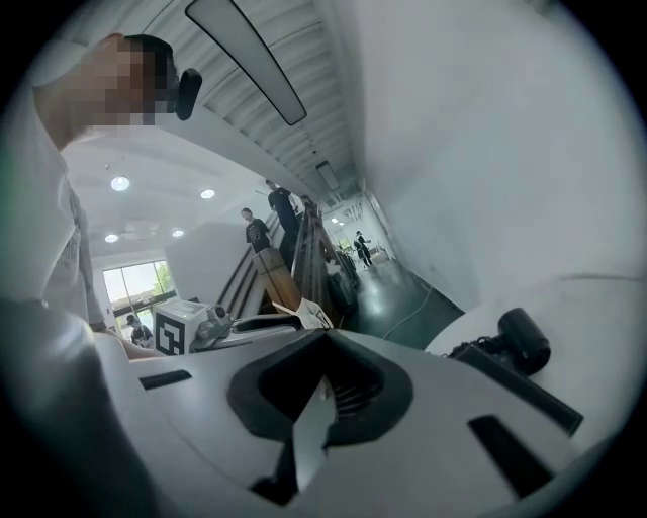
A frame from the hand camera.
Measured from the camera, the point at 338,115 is 1.55 m away.
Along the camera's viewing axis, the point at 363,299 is 2.80 m out.
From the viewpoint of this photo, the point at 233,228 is 2.82 m away.
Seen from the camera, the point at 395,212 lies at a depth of 2.04 m.
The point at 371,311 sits 2.21 m from the camera.
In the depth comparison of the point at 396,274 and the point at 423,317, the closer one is the point at 423,317.
